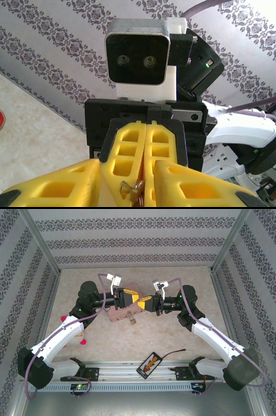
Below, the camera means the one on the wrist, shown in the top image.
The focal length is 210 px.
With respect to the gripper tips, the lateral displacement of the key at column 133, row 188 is 0.3 cm right.
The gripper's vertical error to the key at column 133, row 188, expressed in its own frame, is 1.7 cm down.
